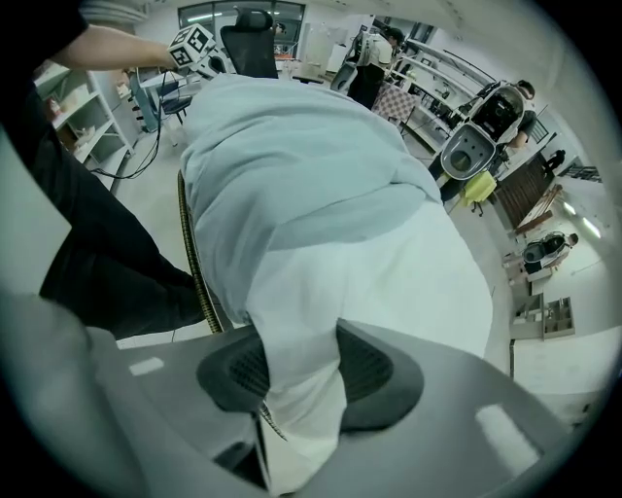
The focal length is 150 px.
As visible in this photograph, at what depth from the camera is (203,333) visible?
2.353ft
